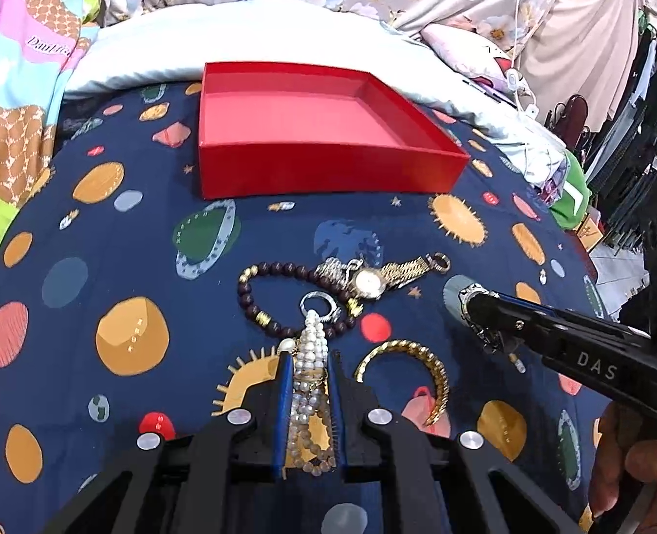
1. distance camera the gold watch at (x=377, y=279)
Use meters.
0.197 m.
2. how far away is the empty red box at (x=333, y=169) from the gold watch at (x=377, y=279)
Use meters.
0.095 m.
3. distance from camera to point (x=113, y=155), in meters?
0.227 m.
4. What's the distance from my viewpoint to the empty red box at (x=333, y=169), in meters?
0.230 m.
5. Is point (x=398, y=369) at less than 0.3 m from the camera?
Yes.
6. What's the camera's distance to point (x=251, y=288), in meters?
0.178 m.
7. Find the distance between point (x=439, y=137) and the camera. Use meters.
0.291 m.
8. Is it point (x=130, y=119) or point (x=498, y=115) that's closer to the camera?
Point (x=130, y=119).
